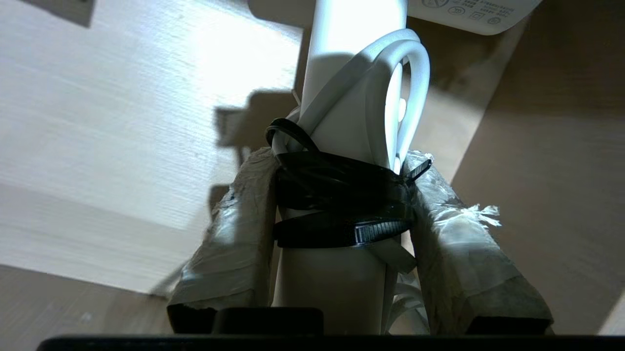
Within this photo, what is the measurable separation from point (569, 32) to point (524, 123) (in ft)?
0.172

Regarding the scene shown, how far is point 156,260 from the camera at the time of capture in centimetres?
20.2

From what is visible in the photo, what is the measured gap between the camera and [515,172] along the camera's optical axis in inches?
6.87

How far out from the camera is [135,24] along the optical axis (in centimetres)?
16.7

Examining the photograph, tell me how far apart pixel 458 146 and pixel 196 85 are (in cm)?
17.6

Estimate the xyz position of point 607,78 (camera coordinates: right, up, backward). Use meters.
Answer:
(0.137, 0.046, -0.145)

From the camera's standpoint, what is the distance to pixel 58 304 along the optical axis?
0.631 feet

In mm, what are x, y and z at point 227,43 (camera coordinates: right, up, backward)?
(-49, 77, -178)

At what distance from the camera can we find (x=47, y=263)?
189 millimetres

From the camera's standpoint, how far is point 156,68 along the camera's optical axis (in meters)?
0.174

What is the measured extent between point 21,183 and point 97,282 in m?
0.073

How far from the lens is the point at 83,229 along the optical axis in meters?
0.188

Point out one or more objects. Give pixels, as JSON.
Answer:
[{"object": "looped cord", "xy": [391, 82]}]

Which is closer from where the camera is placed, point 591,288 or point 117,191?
point 591,288

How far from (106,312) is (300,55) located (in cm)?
20.5

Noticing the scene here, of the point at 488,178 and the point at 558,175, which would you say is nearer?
the point at 558,175

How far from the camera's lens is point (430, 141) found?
217mm

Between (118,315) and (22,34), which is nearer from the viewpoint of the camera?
(22,34)
